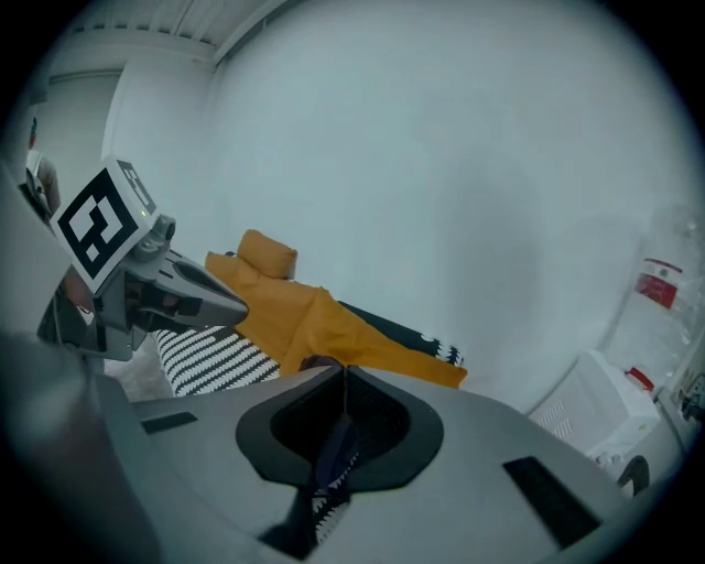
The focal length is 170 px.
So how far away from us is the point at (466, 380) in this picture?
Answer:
roughly 19.3 in
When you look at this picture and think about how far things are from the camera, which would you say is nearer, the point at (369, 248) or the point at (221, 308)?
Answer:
the point at (221, 308)
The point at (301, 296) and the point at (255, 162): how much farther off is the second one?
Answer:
roughly 6.4 in
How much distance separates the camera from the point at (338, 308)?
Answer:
roughly 20.4 in
